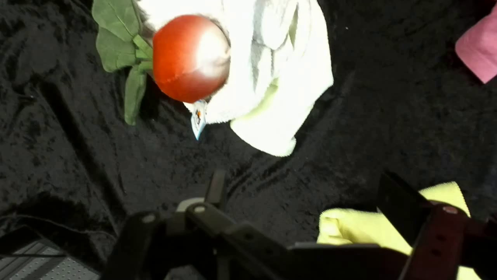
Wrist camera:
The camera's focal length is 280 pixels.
**Question:** Estimate the red ball's real width, not how big it looks in the image. Roughly is fine. Write numbers in words.
**Answer:** seventy-one millimetres

**Question:** The red ball is how far from the camera? Roughly is fine. Write numbers in words.
**Answer:** two hundred fifty-eight millimetres

